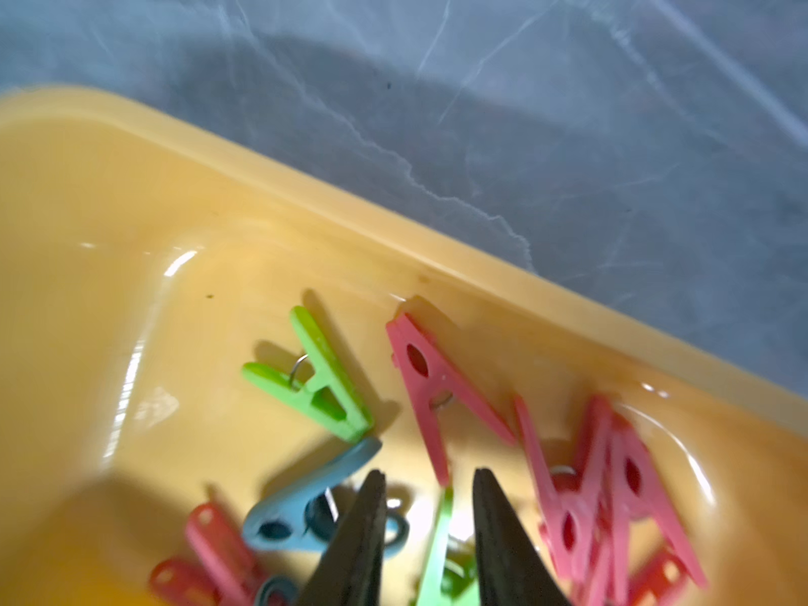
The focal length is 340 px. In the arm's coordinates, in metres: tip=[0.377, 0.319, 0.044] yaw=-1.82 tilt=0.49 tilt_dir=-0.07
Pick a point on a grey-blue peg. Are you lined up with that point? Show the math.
Grey-blue peg: at (309, 504)
Going straight down, the gripper lands at: (426, 455)
Offset right in the picture ≈ -0.042 m
Offset up in the picture ≈ -0.019 m
Picture right, in the arm's axes = (cos(yaw), sin(yaw)) = (cos(-1.82), sin(-1.82)) = (-0.247, -0.969)
Picture up, in the arm's axes = (-sin(yaw), cos(yaw)) = (0.969, -0.247)
Move = offset right × picture right + offset up × picture up = -0.042 × (-0.247, -0.969) + (-0.019) × (0.969, -0.247) = (-0.008, 0.045) m
New position = tip + move = (0.377, 0.319) + (-0.008, 0.045) = (0.369, 0.364) m
Length of the move = √((-0.008)² + 0.045²) = 0.046 m
Lined up (within 0.02 m)? 0.046 ≥ 0.02, so no
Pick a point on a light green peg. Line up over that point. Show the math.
Light green peg: at (441, 528)
Going straight down, the gripper lands at: (426, 455)
Offset right in the picture ≈ 0.005 m
Offset up in the picture ≈ -0.028 m
Picture right, in the arm's axes = (cos(yaw), sin(yaw)) = (cos(-1.82), sin(-1.82)) = (-0.247, -0.969)
Picture up, in the arm's axes = (-sin(yaw), cos(yaw)) = (0.969, -0.247)
Move = offset right × picture right + offset up × picture up = 0.005 × (-0.247, -0.969) + (-0.028) × (0.969, -0.247) = (-0.028, 0.002) m
New position = tip + move = (0.377, 0.319) + (-0.028, 0.002) = (0.349, 0.321) m
Length of the move = √((-0.028)² + 0.002²) = 0.028 m
Lined up before moving (within 0.02 m)? 0.028 ≥ 0.02, so no
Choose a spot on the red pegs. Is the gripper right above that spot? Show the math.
Red pegs: at (597, 492)
Going straight down, the gripper lands at: (426, 455)
Offset right in the picture ≈ 0.056 m
Offset up in the picture ≈ -0.008 m
Picture right, in the arm's axes = (cos(yaw), sin(yaw)) = (cos(-1.82), sin(-1.82)) = (-0.247, -0.969)
Picture up, in the arm's axes = (-sin(yaw), cos(yaw)) = (0.969, -0.247)
Move = offset right × picture right + offset up × picture up = 0.056 × (-0.247, -0.969) + (-0.008) × (0.969, -0.247) = (-0.022, -0.052) m
New position = tip + move = (0.377, 0.319) + (-0.022, -0.052) = (0.355, 0.267) m
Length of the move = √((-0.022)² + (-0.052)²) = 0.056 m
Lined up (within 0.02 m)? 0.056 ≥ 0.02, so no
